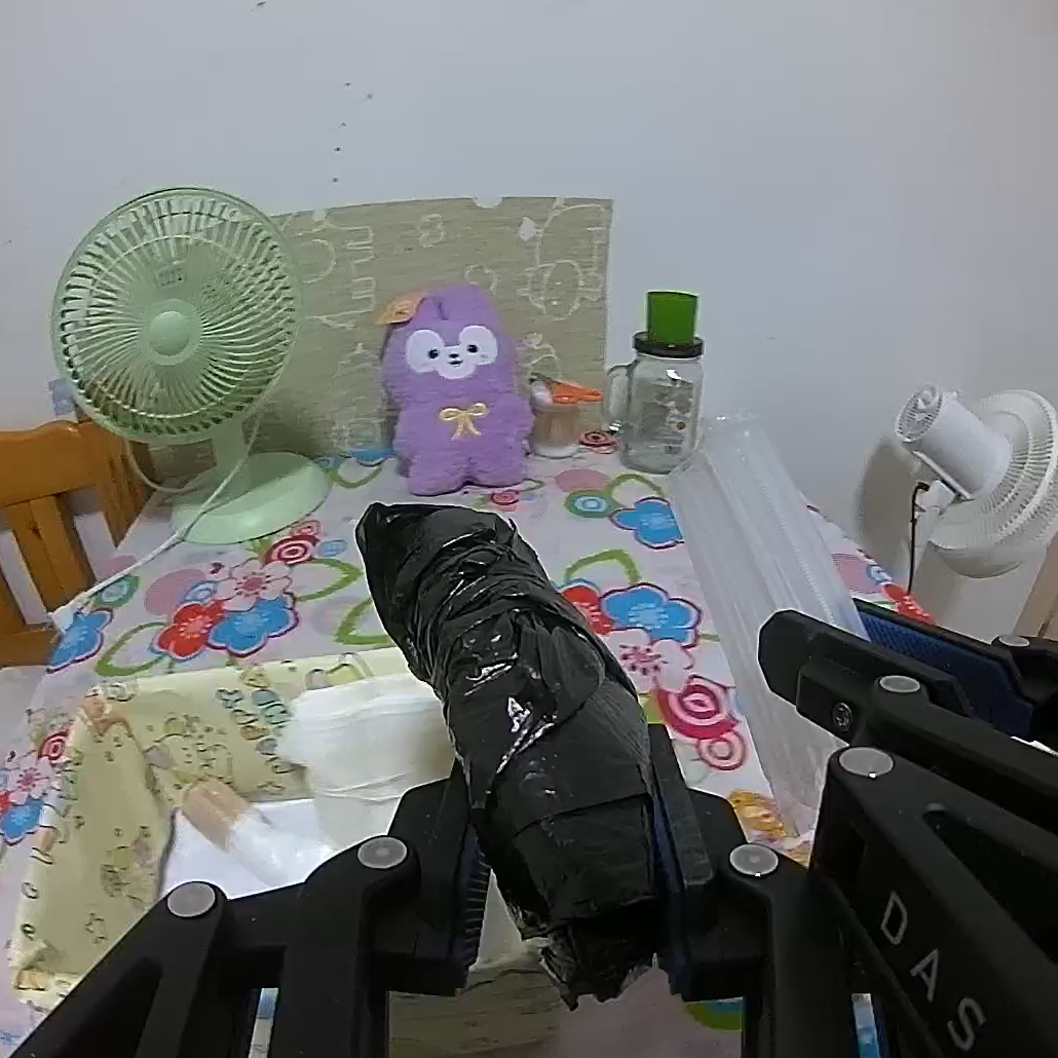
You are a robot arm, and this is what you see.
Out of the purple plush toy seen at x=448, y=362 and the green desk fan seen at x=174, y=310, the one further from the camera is the purple plush toy.
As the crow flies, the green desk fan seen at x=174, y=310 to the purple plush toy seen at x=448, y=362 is 27.8 cm.
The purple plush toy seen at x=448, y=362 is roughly 12.5 cm across.
